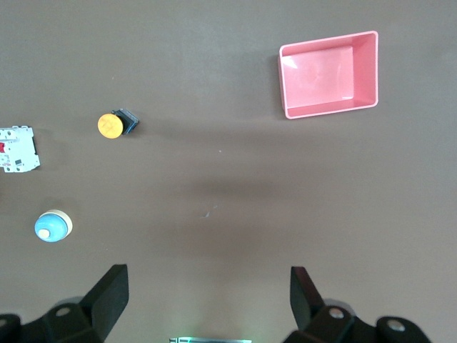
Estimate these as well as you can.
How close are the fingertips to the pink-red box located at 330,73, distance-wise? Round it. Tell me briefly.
roughly 0.43 m
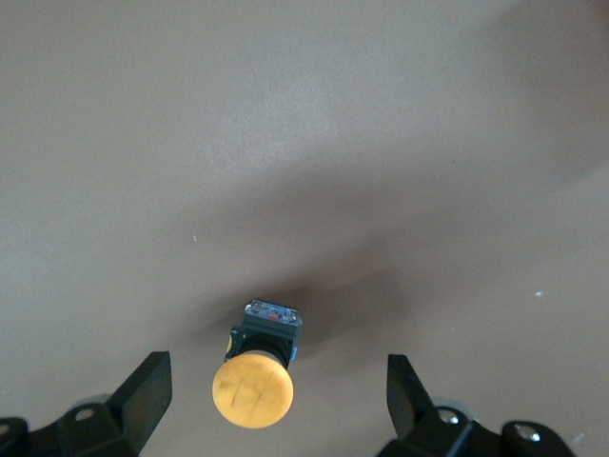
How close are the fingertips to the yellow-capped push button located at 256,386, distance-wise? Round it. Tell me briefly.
roughly 0.02 m
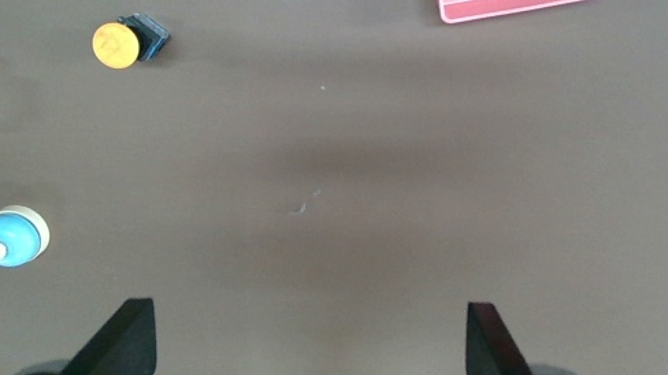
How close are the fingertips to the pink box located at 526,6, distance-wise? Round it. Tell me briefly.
roughly 0.37 m
